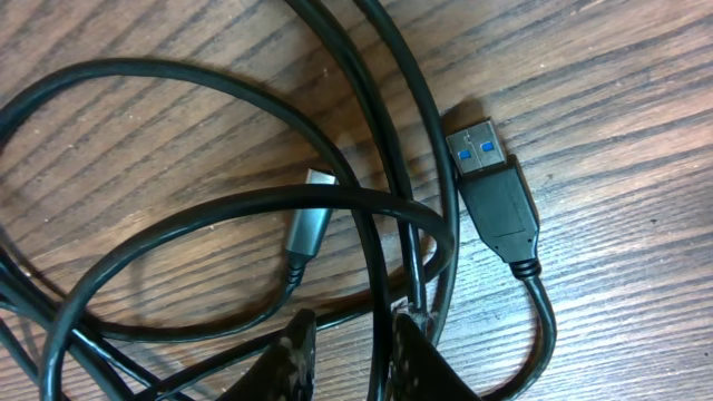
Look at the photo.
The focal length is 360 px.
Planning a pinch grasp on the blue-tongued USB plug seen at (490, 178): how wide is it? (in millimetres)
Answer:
Probably around 17 mm.
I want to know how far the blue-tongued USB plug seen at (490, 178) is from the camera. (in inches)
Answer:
3.8 in, roughly.
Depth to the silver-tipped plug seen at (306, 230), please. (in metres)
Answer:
0.107 m from the camera.
